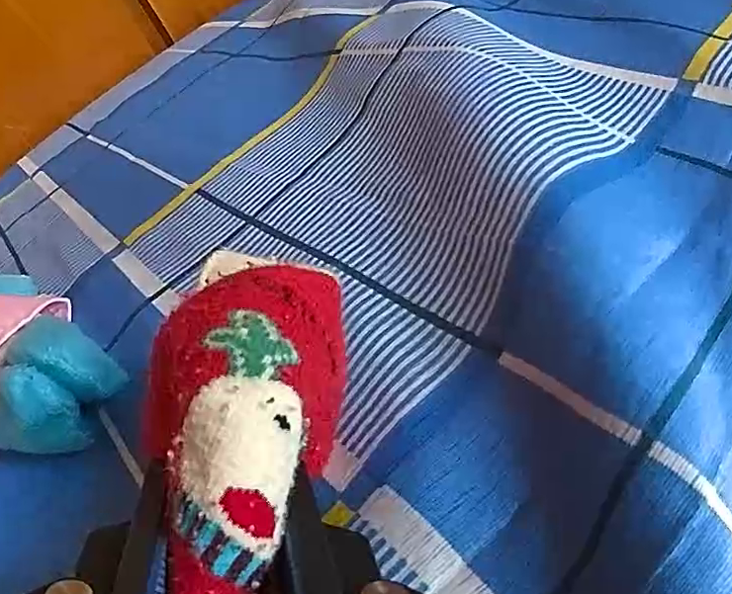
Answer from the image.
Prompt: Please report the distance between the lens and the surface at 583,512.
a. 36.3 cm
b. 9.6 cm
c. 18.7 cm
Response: b. 9.6 cm

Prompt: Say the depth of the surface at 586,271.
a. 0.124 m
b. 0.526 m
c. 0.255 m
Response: a. 0.124 m

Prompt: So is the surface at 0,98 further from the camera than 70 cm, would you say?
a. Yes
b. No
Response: b. No

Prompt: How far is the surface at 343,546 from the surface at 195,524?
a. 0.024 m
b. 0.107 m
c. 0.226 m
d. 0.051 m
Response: a. 0.024 m

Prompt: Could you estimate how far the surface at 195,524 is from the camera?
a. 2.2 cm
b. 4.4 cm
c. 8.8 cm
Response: c. 8.8 cm

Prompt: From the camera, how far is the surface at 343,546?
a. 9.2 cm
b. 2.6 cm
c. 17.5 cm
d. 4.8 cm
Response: a. 9.2 cm

